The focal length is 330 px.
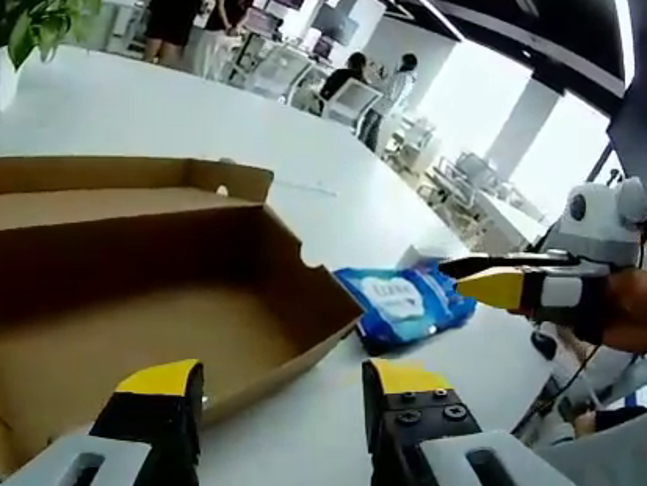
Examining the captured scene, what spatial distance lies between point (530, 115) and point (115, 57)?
5244 millimetres

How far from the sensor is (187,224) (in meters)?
0.270

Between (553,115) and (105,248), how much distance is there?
5.472m

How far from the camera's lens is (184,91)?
0.753 m

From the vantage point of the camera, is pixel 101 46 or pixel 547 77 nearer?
pixel 101 46

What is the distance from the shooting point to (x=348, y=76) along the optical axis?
275.7 cm

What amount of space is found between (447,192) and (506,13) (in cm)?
288.3

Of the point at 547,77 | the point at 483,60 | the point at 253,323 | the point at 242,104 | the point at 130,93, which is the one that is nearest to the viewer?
the point at 253,323

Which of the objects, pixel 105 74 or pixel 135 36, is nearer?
pixel 105 74

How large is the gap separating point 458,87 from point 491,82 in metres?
0.612

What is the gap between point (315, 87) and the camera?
3039 mm

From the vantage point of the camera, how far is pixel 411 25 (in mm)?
5422

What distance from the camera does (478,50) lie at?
180.51 inches

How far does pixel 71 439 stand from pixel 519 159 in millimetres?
5237

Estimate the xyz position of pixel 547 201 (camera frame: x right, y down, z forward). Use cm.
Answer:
(319.9, -50.9, 387.8)

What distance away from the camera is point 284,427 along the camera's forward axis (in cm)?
25.3

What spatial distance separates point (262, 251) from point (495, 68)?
18.947ft

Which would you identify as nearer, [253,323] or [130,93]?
[253,323]

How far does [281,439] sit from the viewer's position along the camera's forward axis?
24.2cm

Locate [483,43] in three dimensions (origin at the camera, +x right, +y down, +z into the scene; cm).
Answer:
(287.9, -332.5, 445.7)

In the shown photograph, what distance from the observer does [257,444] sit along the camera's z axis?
8.98 inches

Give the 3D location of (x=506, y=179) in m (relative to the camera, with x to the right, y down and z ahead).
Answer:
(2.709, -0.864, 4.250)

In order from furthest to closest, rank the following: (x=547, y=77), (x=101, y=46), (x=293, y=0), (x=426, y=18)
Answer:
(x=426, y=18), (x=547, y=77), (x=293, y=0), (x=101, y=46)
